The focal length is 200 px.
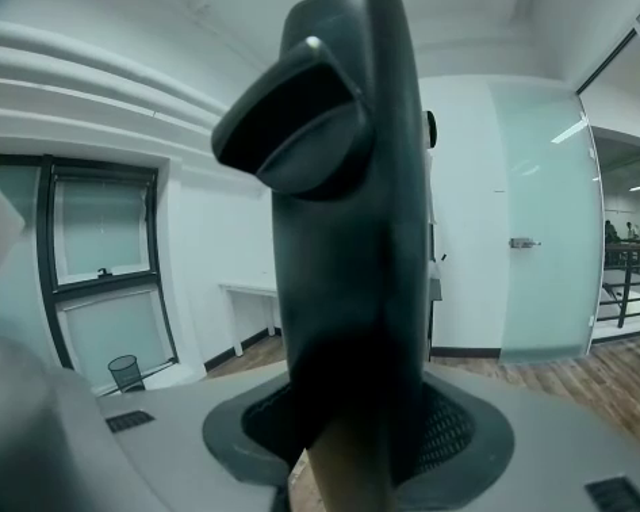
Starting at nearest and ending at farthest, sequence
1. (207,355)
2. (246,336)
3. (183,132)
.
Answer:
1. (183,132)
2. (207,355)
3. (246,336)

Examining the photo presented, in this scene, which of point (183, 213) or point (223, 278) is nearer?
point (183, 213)

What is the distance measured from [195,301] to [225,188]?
3.487 ft

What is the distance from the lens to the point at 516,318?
1.119m

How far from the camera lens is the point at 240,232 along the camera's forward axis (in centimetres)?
208.1

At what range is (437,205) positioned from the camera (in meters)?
1.384

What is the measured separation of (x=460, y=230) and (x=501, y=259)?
1.275ft

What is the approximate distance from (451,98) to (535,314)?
1.913m

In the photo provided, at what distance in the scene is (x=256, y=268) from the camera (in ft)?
7.430

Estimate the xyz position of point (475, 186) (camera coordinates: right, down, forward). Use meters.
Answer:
(1.145, -0.536, 1.210)

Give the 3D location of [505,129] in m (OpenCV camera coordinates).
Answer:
(1.374, -1.000, 1.020)

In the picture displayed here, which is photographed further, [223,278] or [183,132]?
[223,278]

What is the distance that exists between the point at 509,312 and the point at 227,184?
108.00 inches

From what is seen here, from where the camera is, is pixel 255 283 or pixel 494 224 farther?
pixel 255 283

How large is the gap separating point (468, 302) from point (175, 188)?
2.497 metres

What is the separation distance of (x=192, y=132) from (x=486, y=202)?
7.877 ft

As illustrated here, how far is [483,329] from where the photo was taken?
1.279 m

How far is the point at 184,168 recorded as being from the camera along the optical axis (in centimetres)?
152.6

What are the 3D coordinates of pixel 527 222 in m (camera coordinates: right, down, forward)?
(1.494, -0.253, 1.024)

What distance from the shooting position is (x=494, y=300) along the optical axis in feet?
3.982

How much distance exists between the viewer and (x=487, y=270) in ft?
4.021

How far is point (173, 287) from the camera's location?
4.851 feet

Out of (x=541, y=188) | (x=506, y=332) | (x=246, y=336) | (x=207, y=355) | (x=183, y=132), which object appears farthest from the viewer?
(x=246, y=336)
